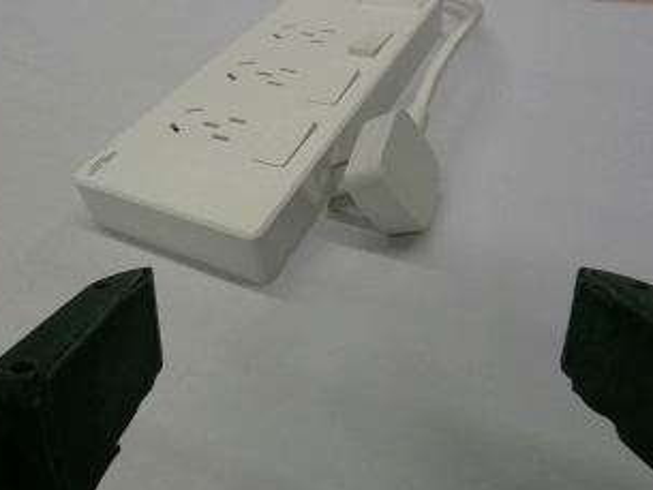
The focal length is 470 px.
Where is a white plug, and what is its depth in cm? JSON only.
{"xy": [390, 185], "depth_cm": 15.5}
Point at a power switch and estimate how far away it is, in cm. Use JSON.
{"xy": [367, 46], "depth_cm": 22.4}
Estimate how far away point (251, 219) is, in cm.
15.5
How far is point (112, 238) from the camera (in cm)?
18.6
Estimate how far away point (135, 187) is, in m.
0.171
